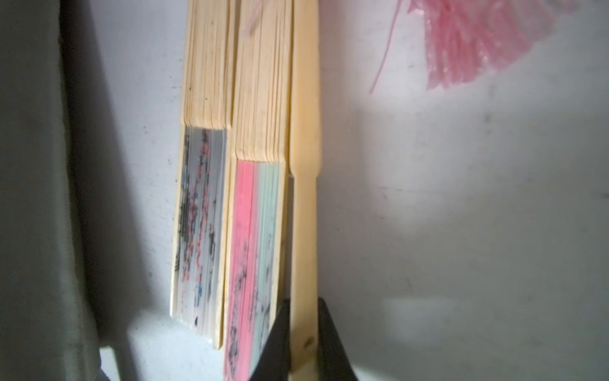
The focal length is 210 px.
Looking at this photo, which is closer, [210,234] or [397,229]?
[397,229]

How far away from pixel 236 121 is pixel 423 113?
0.079 metres

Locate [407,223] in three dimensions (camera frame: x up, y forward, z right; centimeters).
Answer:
(-1.2, 8.0, 4.0)

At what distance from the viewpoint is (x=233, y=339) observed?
0.350ft

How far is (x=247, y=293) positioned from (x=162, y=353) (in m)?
0.108

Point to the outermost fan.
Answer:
(304,197)

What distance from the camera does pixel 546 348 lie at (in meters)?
0.066

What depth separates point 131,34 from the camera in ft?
0.479

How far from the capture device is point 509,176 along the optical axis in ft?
0.221

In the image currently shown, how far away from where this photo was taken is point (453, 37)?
0.072m

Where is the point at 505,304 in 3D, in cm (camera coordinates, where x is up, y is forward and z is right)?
(-3.5, 7.0, 6.6)

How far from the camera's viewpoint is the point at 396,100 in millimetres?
80

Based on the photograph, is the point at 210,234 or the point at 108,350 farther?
the point at 108,350

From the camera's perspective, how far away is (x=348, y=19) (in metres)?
0.085

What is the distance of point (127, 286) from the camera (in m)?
0.164

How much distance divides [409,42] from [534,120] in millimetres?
45

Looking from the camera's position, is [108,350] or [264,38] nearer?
[264,38]

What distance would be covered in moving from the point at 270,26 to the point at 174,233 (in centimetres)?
11.3
